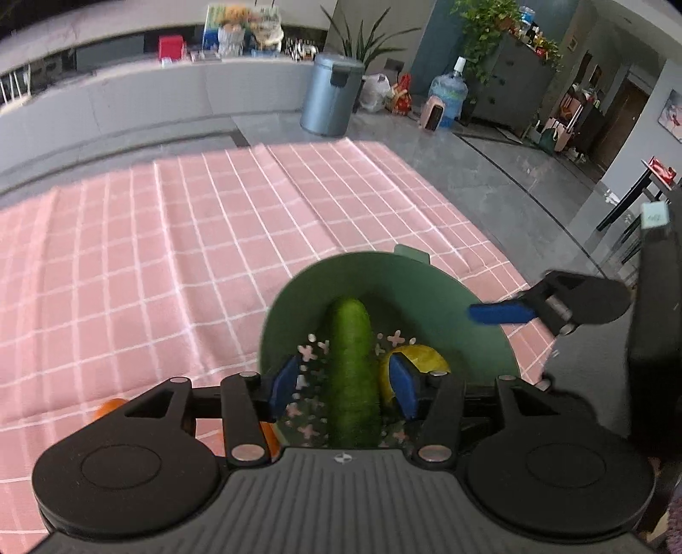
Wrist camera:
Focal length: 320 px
Prompt: What's the as-the-crow-flies distance from the green bowl located at x=431, y=290 to point x=430, y=44 (millimeters)? Number only. Don't guess: give "not visible" if it isn't shown.
Response: 2432

Prompt: Nearer to camera: point x=385, y=528, or point x=144, y=349?
Response: point x=385, y=528

Prompt: Point x=355, y=305 is how far from the camera (millimeters)? Number only.
Response: 253

